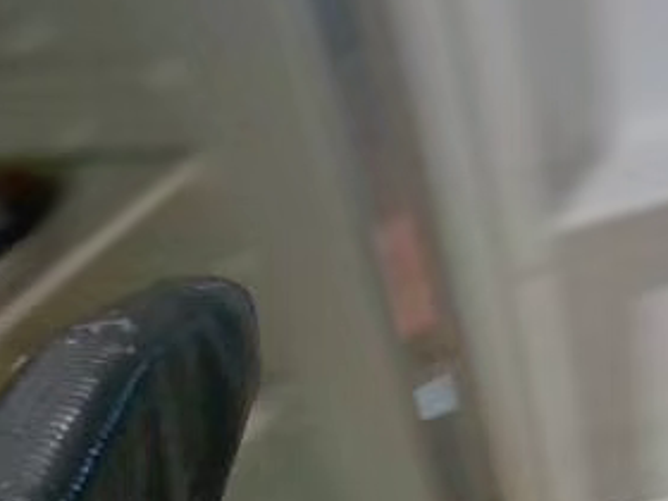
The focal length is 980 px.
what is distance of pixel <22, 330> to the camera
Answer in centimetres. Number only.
52.4
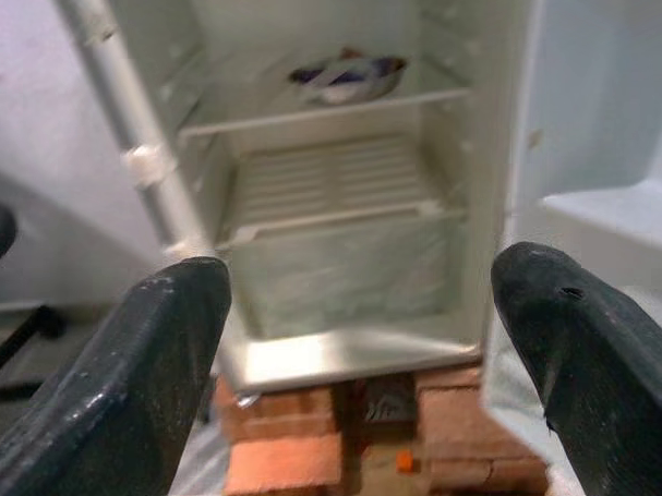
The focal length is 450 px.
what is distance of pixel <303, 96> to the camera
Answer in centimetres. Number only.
57.8
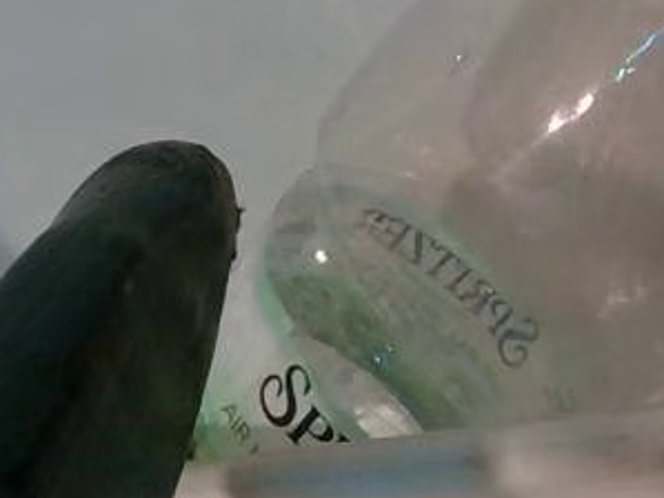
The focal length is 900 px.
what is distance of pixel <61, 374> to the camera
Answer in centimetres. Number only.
6.7
